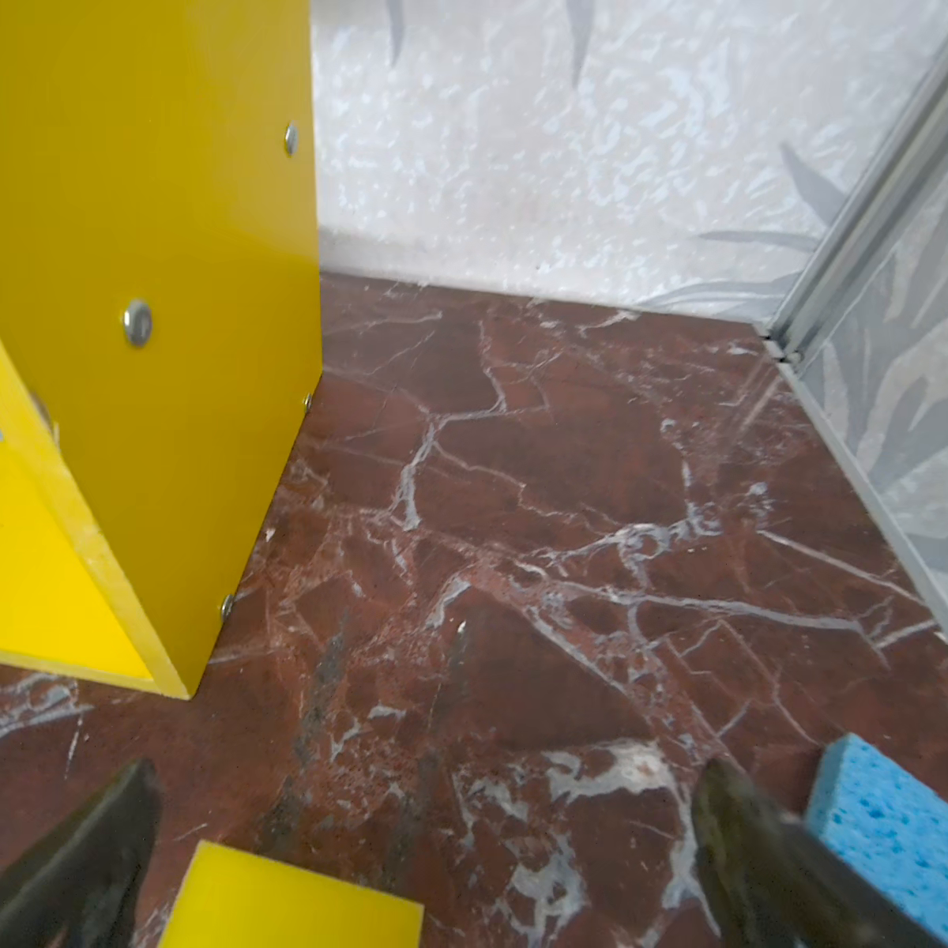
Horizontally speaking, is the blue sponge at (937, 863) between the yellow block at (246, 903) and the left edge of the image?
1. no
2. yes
1
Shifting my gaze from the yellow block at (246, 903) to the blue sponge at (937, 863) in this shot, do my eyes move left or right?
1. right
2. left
1
